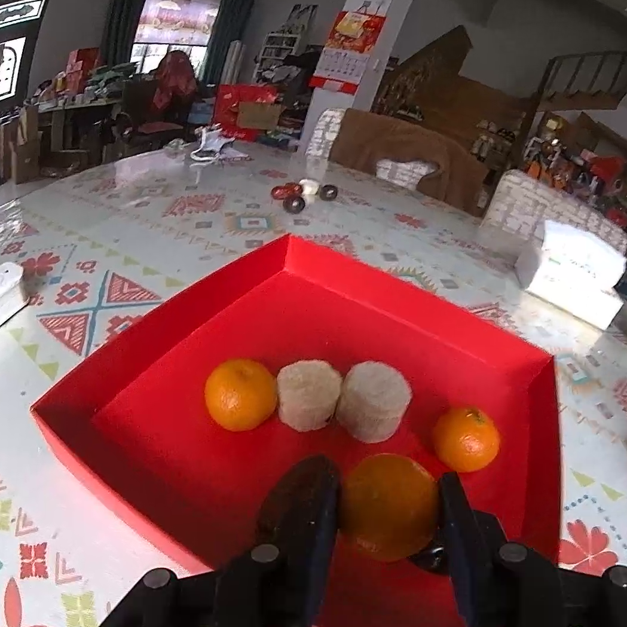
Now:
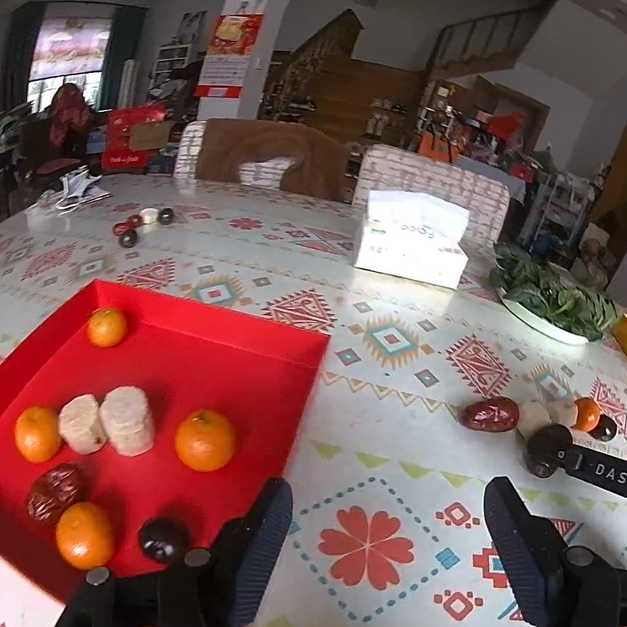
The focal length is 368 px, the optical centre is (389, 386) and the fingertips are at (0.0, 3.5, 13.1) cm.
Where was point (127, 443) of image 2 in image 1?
[376, 428]
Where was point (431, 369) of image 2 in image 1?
[606, 403]
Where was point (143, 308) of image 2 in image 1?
[350, 279]
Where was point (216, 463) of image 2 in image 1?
[481, 464]
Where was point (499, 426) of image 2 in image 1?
out of view
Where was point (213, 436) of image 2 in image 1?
[486, 436]
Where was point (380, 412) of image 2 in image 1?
[580, 436]
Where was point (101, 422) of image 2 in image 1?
[345, 398]
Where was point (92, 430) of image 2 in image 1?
[332, 405]
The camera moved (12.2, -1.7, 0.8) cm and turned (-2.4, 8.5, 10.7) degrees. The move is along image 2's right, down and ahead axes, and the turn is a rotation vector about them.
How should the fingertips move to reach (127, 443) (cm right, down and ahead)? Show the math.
In image 1: (376, 428)
Lens distortion: too large to triangulate
Depth ≈ 17.3 cm
Right of the camera ≈ -15.3 cm
Down from the camera ≈ 3.3 cm
Offset = (right, down, depth) - fingertips = (-15.3, 3.3, 17.3) - (0.0, 3.5, 13.1) = (-15.3, -0.2, 4.2) cm
Between the fingers? no
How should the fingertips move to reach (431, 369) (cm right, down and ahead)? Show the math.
In image 1: (606, 403)
Lens distortion: too large to triangulate
Depth ≈ 33.3 cm
Right of the camera = (x - centre x) · depth / focal length = (431 - 389) · 33.3 / 368 = 3.8 cm
Down from the camera = (y - centre y) · depth / focal length = (369 - 386) · 33.3 / 368 = -1.5 cm
Offset = (right, down, depth) - fingertips = (3.8, -1.5, 33.3) - (0.0, 3.5, 13.1) = (3.8, -5.0, 20.2) cm
Between the fingers? no
